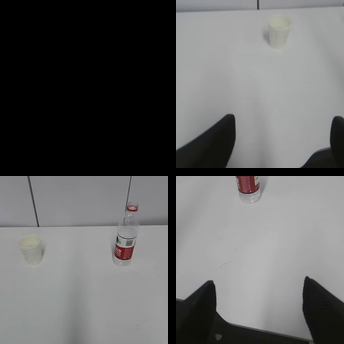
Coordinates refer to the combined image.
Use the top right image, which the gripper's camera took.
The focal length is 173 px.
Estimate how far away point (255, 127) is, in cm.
36.3
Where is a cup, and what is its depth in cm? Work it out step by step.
Location: (279, 32)
Opposite edges: (272, 47), (282, 15)
Span in the image = √((282 - 272)² + (47 - 15)²) = 34 px
True span ≈ 9.9 cm
Depth = focal length · true span / span in the image = 173 · 9.9 / 34 = 50.4 cm
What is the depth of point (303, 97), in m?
0.424
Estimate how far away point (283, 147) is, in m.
0.341
